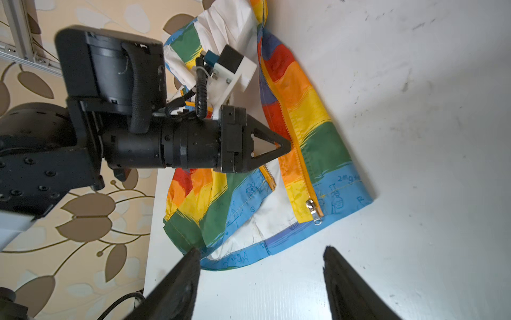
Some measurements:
lateral offset of the silver zipper slider @ (x=313, y=211) from the gripper fingers? Roughly is fine.
65 millimetres to the right
What forward distance along the tool axis separates the fingertips from the silver zipper slider @ (x=313, y=211)? Roughly is fine.
Roughly 104 millimetres
